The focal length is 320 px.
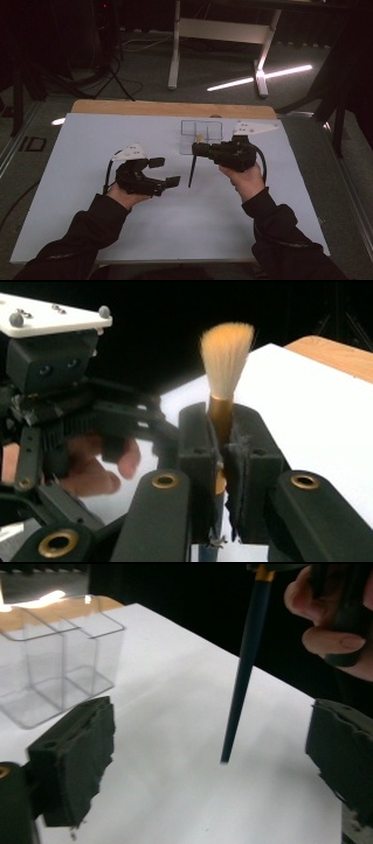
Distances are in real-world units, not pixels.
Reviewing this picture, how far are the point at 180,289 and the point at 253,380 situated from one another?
2.430ft

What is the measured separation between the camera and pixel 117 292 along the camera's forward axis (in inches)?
41.18

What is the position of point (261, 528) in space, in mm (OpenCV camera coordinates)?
(18, 26, 79)

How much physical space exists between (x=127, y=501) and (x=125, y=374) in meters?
0.833

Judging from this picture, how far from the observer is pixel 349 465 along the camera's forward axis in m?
0.349

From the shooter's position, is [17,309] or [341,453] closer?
[17,309]

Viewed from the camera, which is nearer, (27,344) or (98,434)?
(27,344)

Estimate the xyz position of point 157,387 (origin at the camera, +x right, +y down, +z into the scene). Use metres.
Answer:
(-0.112, -0.132, 1.250)

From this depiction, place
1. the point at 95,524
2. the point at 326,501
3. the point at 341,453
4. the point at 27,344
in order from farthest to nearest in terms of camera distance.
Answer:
the point at 341,453, the point at 27,344, the point at 95,524, the point at 326,501

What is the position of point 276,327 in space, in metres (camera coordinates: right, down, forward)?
(0.399, -0.423, 1.428)

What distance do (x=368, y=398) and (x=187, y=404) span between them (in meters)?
0.262

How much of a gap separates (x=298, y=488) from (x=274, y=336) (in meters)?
1.485

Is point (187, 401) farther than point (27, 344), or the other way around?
point (187, 401)

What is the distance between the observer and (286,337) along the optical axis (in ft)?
4.871

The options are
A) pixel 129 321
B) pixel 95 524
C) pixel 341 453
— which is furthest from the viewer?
pixel 129 321

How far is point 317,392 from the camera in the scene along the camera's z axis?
46.6 cm

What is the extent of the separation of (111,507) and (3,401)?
229 mm

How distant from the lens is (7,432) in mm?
193

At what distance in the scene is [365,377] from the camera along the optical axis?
494 millimetres

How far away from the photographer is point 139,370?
3.896 ft

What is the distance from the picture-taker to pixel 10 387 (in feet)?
0.676

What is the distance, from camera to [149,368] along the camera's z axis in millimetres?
1203

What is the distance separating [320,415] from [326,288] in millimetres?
1162
